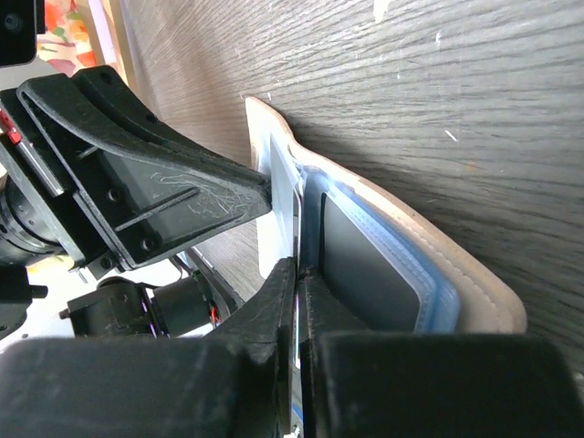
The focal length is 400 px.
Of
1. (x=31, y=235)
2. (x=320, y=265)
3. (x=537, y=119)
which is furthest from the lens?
(x=31, y=235)

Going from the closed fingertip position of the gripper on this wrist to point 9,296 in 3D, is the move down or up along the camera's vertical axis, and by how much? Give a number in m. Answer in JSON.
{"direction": "down", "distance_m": 0.031}

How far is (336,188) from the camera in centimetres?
12.1

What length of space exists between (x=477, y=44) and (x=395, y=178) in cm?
4.3

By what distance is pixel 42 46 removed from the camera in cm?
36.5

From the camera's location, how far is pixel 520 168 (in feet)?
0.251

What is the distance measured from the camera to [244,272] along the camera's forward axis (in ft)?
1.071

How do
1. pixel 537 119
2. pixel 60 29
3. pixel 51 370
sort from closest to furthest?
pixel 51 370
pixel 537 119
pixel 60 29

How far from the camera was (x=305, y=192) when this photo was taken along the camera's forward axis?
136 mm

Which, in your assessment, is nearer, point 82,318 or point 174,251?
point 174,251

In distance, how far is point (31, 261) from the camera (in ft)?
0.839

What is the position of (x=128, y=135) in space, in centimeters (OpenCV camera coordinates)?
(-7.8, -4.0, 19.1)

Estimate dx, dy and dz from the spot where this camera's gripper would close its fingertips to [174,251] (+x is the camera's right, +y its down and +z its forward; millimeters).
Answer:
(-60, -4, 48)

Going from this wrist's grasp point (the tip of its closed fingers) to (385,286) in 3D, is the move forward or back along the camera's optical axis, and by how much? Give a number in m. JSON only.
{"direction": "back", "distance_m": 0.043}

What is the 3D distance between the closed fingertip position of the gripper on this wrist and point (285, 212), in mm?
29

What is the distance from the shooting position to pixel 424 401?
0.100ft

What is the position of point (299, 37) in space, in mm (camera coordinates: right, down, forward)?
(3, -61, 133)

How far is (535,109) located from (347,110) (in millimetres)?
61

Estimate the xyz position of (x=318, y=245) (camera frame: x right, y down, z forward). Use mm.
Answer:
(9, 10, 140)

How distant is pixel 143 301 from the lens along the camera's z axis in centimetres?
43.9

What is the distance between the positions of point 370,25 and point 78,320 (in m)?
0.413

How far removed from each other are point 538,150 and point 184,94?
0.272 metres

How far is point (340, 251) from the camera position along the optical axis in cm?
12.5

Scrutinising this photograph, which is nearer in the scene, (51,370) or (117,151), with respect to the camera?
(51,370)

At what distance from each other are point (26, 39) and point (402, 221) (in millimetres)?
216

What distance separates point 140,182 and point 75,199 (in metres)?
0.033

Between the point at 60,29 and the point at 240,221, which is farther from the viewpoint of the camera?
the point at 60,29
